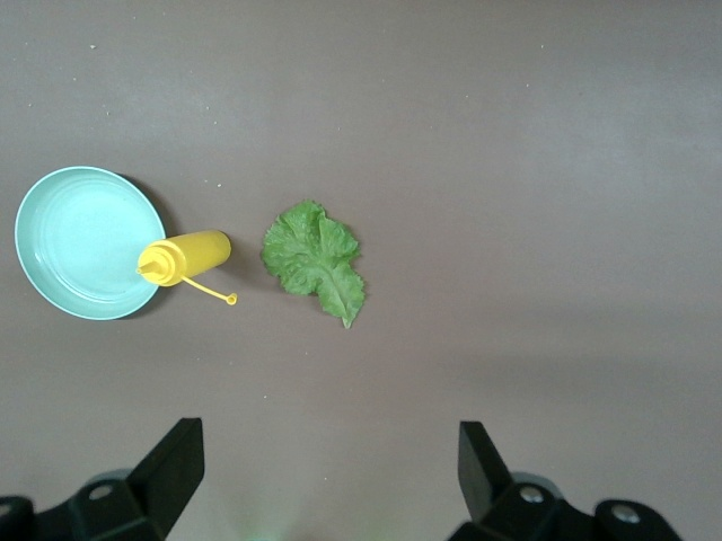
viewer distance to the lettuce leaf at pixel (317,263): 56cm
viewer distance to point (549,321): 57cm
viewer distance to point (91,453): 64cm
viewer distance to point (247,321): 59cm
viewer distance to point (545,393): 59cm
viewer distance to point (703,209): 54cm
